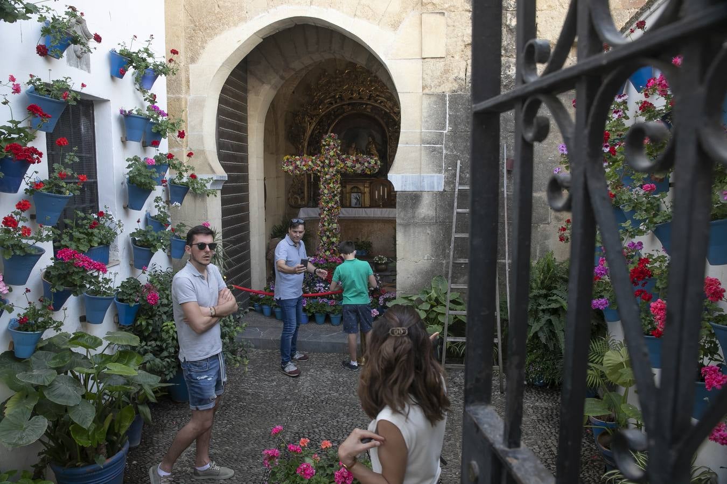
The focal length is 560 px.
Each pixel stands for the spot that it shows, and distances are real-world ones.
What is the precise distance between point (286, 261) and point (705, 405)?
4.04 metres

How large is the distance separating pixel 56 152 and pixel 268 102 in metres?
4.64

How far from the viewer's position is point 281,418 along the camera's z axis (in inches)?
191

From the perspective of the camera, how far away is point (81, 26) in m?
4.13

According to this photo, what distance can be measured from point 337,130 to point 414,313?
32.4 ft

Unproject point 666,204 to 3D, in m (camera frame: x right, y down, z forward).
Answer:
(1.87, -0.23, 3.44)

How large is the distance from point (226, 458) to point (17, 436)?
159 cm

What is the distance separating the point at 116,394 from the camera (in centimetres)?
417

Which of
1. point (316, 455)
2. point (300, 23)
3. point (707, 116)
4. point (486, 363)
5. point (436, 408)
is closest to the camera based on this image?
point (707, 116)

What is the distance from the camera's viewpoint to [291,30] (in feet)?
26.0

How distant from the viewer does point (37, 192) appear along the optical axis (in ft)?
12.2

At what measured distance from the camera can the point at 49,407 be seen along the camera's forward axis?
3.32 m

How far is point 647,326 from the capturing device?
309cm

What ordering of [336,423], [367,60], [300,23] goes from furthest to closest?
[367,60], [300,23], [336,423]

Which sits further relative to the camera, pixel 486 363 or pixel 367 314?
pixel 367 314

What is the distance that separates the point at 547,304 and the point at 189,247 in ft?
11.5

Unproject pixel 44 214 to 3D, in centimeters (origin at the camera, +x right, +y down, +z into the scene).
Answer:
(-216, -19, 376)

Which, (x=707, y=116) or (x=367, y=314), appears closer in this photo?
(x=707, y=116)

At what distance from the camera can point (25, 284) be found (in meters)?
3.69

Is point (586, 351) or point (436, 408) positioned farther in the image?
point (436, 408)

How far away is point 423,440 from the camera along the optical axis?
6.26 ft

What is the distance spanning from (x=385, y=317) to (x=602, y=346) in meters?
3.31

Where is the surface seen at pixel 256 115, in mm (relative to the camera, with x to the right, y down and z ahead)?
(-1627, -1921, 8414)
